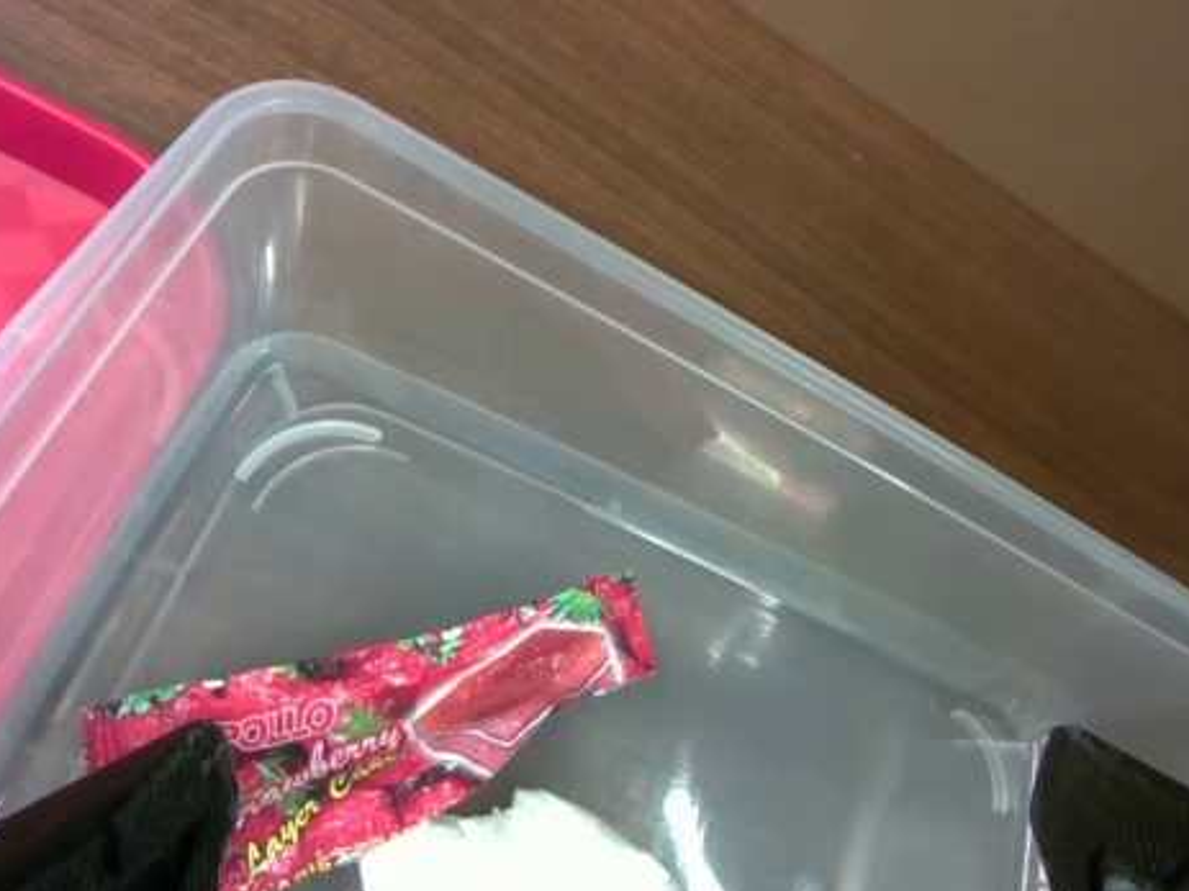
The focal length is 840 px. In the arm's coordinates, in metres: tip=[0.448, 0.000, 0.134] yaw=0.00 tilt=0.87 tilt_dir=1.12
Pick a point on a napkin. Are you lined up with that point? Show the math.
Napkin: at (514, 861)
Where the gripper would land if it went straight down: (411, 750)
Gap right in the picture ≈ 0.026 m
Gap up in the picture ≈ -0.024 m
Picture right, in the arm's axes = (cos(yaw), sin(yaw)) = (cos(0.00), sin(0.00)) = (1.000, 0.000)
Picture up, in the arm's axes = (-sin(yaw), cos(yaw)) = (0.000, 1.000)
Move = gap right × picture right + gap up × picture up = 0.026 × (1.000, 0.000) + (-0.024) × (0.000, 1.000) = (0.026, -0.024) m
New position = tip + move = (0.448, 0.000) + (0.026, -0.024) = (0.474, -0.024) m
Length of the move = √(0.026² + (-0.024)²) = 0.035 m
Lined up (within 0.02 m)? 0.035 ≥ 0.02, so no
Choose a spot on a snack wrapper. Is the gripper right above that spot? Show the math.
Snack wrapper: at (412, 699)
Where the gripper would land if it went straight down: (411, 750)
Gap right in the picture ≈ 0.000 m
Gap up in the picture ≈ 0.011 m
Picture right, in the arm's axes = (cos(yaw), sin(yaw)) = (cos(0.00), sin(0.00)) = (1.000, 0.000)
Picture up, in the arm's axes = (-sin(yaw), cos(yaw)) = (0.000, 1.000)
Move = gap right × picture right + gap up × picture up = 0.000 × (1.000, 0.000) + 0.011 × (0.000, 1.000) = (0.000, 0.011) m
New position = tip + move = (0.448, 0.000) + (0.000, 0.011) = (0.448, 0.011) m
Length of the move = √(0.000² + 0.011²) = 0.011 m
Lined up (within 0.02 m)? 0.011 < 0.02, so yes
